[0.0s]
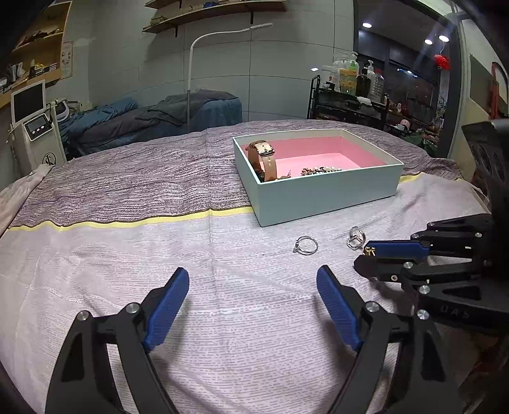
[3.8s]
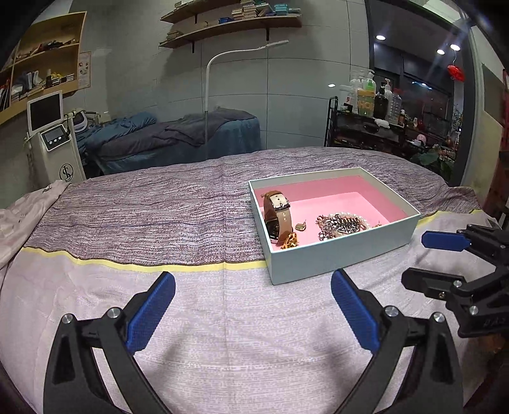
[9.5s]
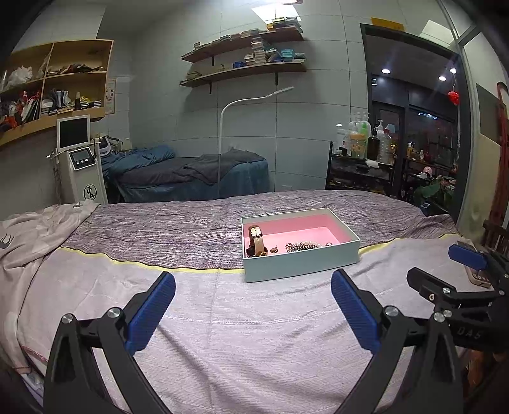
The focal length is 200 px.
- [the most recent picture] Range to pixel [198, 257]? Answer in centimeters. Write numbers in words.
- thirty-nine centimetres
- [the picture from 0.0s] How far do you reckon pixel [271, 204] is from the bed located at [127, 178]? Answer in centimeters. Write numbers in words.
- twenty-six centimetres
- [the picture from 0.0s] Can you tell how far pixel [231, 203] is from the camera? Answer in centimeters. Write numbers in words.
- twenty-three centimetres
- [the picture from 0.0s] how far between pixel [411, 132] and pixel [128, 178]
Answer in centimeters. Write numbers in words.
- four hundred thirty centimetres
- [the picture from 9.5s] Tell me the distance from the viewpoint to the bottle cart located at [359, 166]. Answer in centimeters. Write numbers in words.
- eighty-three centimetres
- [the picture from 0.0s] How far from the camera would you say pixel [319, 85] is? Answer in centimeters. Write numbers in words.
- sixty-eight centimetres
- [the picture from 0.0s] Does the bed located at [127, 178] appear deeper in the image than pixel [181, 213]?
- yes
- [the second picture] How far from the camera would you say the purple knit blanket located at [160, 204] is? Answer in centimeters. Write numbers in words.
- thirty-four centimetres
